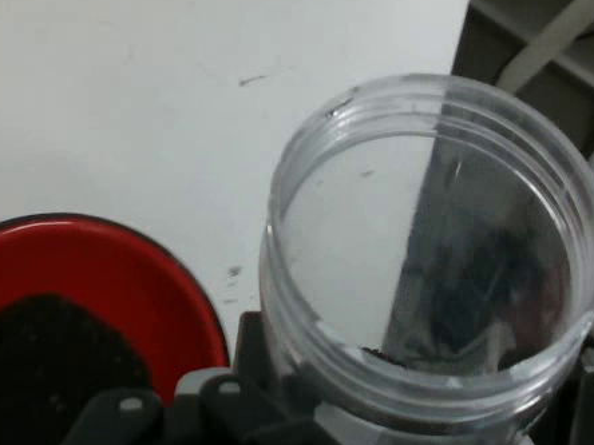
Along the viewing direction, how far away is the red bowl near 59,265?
40.8 cm
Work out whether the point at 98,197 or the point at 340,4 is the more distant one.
the point at 340,4
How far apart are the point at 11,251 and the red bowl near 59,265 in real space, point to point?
3.0 cm
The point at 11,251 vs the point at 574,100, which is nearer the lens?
the point at 11,251
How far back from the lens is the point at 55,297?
42.0 cm
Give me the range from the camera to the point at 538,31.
125.1 cm
